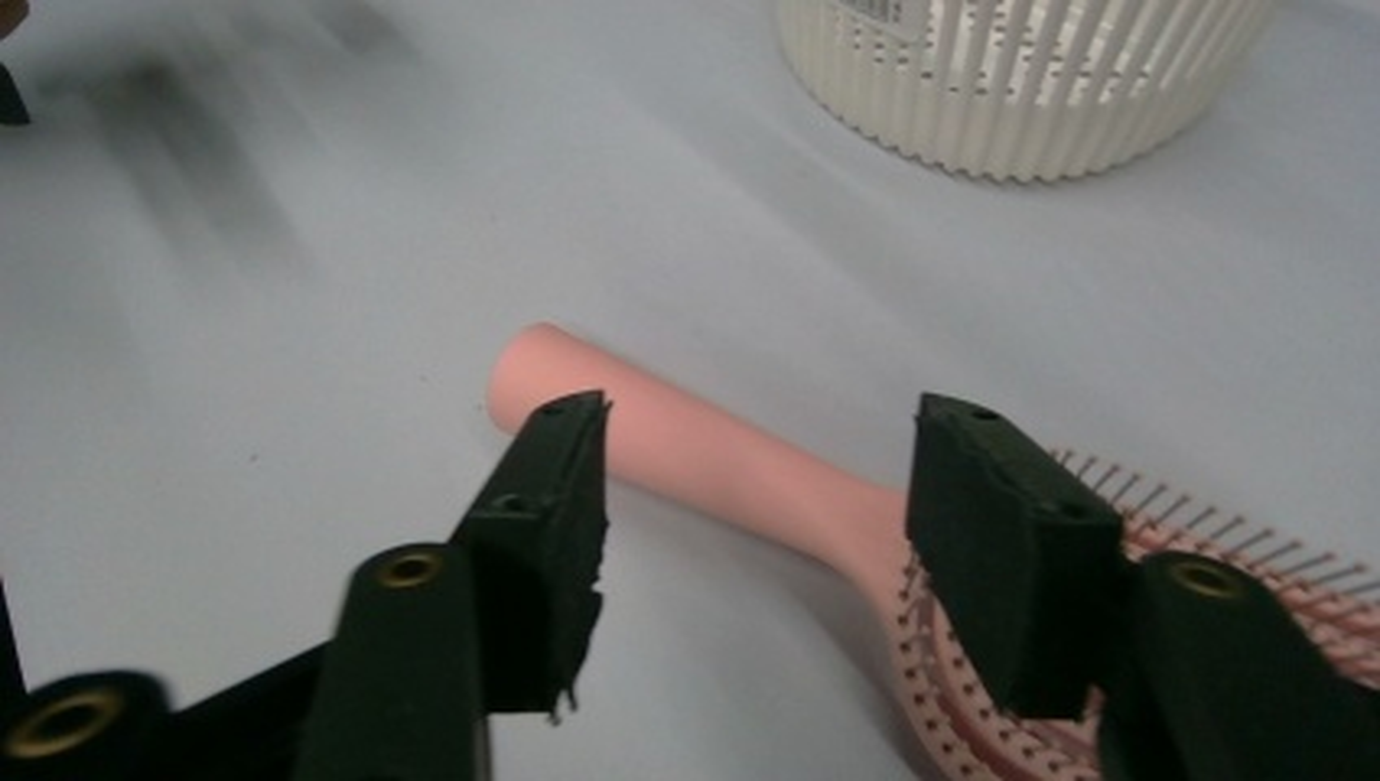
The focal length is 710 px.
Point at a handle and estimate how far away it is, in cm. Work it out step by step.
Pixel: (701, 444)
Endpoints: (498, 358), (902, 562)
Apparent size = √((902 − 498)² + (562 − 358)²) = 453 px
Real size ≈ 10.4 cm
Distance from the camera = focal length × real size ÷ apparent size = 710 × 10.4 ÷ 453 = 16.3 cm
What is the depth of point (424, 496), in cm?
19.1
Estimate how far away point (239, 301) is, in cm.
23.8
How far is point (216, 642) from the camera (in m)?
0.18
